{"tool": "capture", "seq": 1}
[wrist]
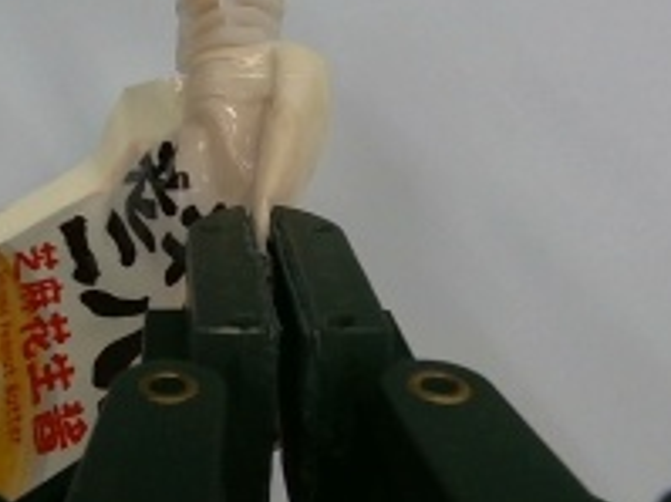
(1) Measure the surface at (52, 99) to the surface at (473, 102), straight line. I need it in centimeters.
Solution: 13.1
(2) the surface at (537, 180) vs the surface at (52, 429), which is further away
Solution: surface at (537, 180)
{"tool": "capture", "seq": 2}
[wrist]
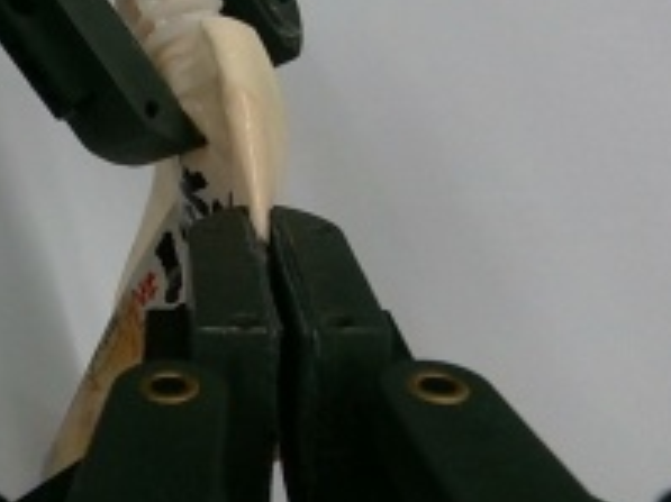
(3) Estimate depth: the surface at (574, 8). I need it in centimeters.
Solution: 40.4
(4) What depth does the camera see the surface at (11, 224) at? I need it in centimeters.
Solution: 24.1
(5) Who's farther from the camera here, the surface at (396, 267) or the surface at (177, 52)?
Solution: surface at (396, 267)
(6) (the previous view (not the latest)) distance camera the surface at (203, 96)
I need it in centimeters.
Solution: 10.6
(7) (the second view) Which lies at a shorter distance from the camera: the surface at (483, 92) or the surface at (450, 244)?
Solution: surface at (450, 244)
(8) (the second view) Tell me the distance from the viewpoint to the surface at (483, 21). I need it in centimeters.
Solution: 37.6
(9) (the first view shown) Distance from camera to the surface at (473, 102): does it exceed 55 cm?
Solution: No.
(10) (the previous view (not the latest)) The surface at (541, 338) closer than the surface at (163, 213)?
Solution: No.
